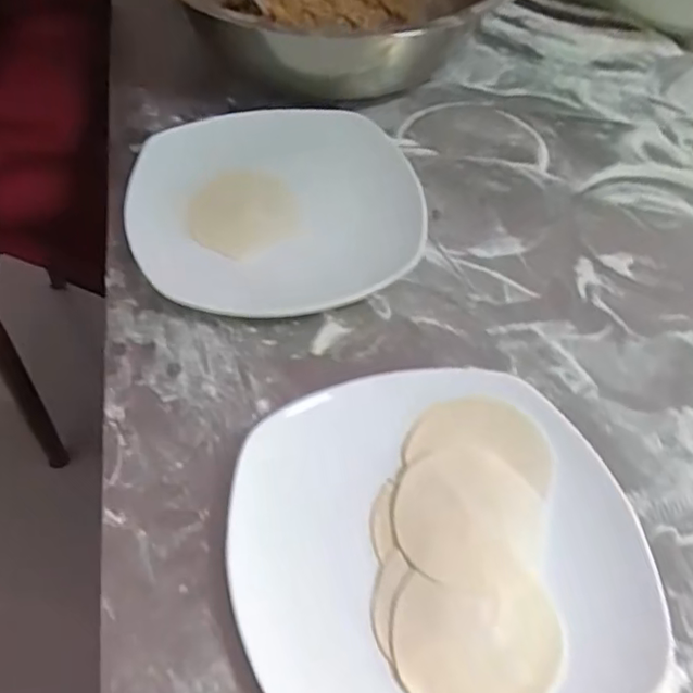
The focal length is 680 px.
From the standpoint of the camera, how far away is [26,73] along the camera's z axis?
1.963 feet

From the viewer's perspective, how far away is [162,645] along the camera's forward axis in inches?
11.33

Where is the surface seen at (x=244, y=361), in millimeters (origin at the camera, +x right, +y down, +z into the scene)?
(-57, 8, 380)

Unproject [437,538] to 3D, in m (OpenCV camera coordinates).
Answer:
(0.040, 0.086, 0.306)

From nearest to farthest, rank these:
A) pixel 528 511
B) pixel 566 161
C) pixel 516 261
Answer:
pixel 528 511 → pixel 516 261 → pixel 566 161

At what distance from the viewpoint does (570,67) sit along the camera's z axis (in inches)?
22.80

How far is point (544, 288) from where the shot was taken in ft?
1.39

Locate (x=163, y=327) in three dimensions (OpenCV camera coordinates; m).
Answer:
(-0.106, -0.011, 0.390)

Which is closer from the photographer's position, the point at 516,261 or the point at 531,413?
the point at 531,413

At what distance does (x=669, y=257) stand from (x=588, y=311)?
0.253 ft

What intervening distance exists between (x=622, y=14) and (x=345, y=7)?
26.1 centimetres

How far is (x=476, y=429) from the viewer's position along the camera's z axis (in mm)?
339

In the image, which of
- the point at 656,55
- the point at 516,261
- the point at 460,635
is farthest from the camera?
the point at 656,55

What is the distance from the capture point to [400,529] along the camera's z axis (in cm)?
31.1

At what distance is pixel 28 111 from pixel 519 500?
54.5cm

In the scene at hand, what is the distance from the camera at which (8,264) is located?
1.02 metres

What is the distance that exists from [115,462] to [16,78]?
0.43 m

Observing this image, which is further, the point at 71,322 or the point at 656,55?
the point at 71,322

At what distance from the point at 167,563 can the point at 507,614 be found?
153 millimetres

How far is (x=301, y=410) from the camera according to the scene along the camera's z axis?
337 mm

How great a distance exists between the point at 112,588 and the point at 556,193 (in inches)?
14.71

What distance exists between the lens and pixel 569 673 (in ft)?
0.91

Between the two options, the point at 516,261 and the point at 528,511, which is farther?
the point at 516,261
